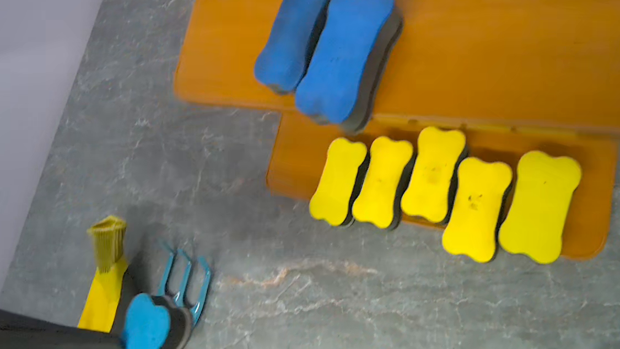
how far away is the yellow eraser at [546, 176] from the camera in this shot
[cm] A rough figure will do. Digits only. 26
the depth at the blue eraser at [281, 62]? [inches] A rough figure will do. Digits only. 8
